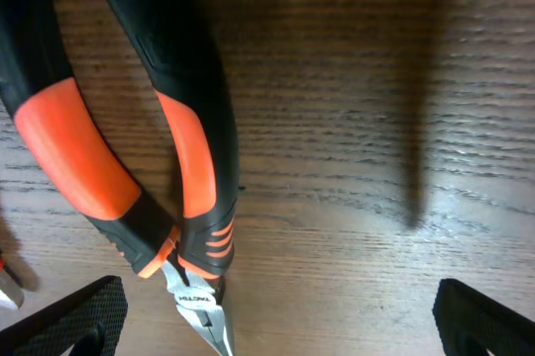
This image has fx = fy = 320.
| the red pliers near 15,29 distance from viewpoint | 7cm |
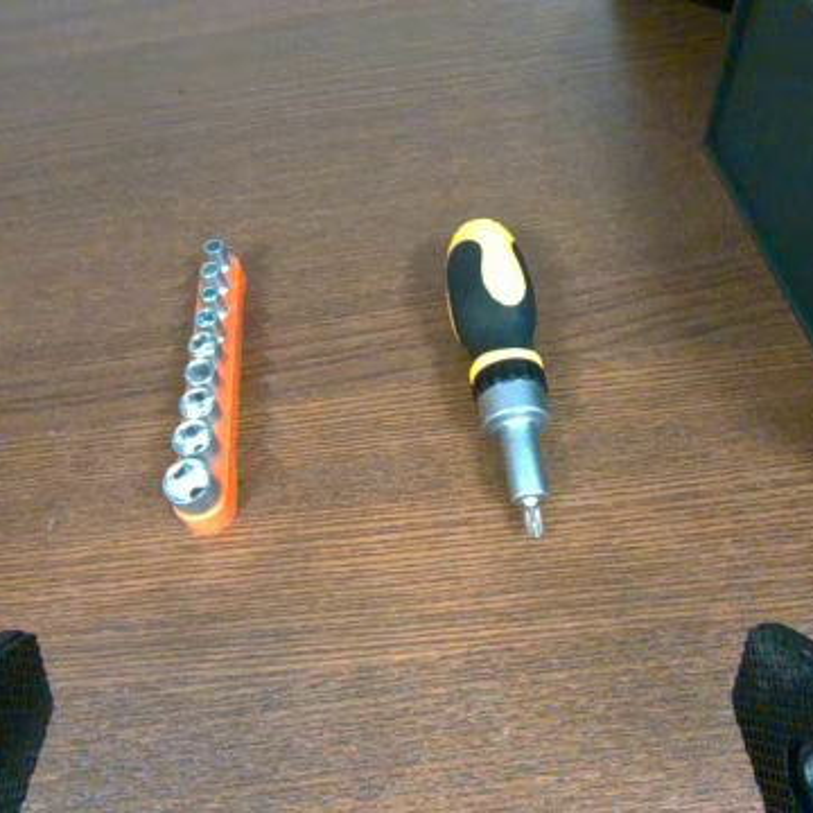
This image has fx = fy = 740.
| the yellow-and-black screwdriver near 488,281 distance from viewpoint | 25cm |
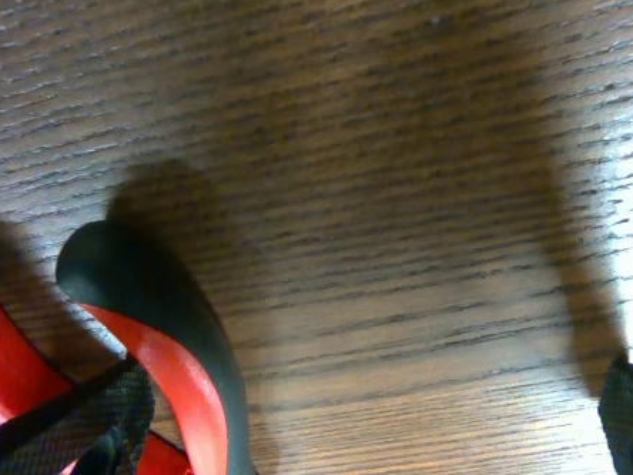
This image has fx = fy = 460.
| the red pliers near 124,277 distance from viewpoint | 7cm |
